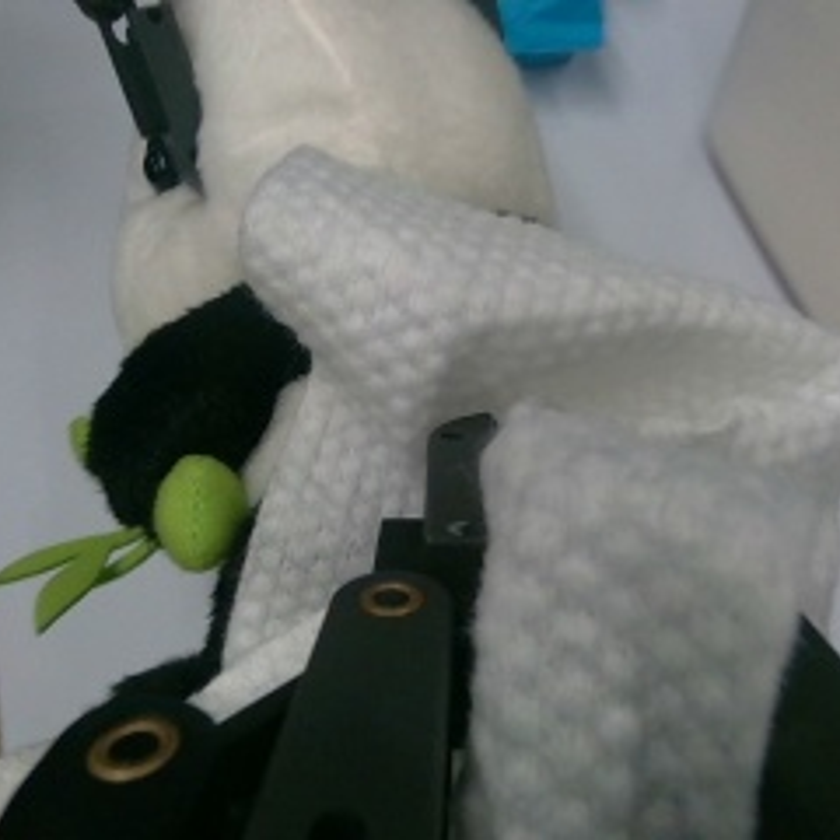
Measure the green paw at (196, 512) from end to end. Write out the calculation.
Real size ≈ 2.0 cm
Opposite edges: (175, 556), (222, 462)
Size in pixels = √((222 − 175)² + (556 − 462)²) = 105 px
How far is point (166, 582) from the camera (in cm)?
25.7
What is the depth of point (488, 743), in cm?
6.7
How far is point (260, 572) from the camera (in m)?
0.116
